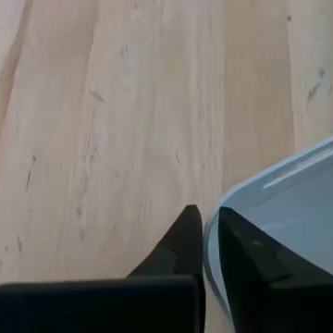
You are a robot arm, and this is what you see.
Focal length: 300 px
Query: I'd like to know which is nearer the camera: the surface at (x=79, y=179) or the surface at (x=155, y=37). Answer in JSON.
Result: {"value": "surface at (x=79, y=179)"}
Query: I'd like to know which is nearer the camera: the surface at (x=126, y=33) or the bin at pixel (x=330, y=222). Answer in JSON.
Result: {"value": "bin at pixel (x=330, y=222)"}
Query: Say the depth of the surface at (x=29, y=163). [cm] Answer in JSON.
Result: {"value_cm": 18.4}
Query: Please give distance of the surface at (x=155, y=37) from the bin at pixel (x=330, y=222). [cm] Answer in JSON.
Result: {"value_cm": 16.6}
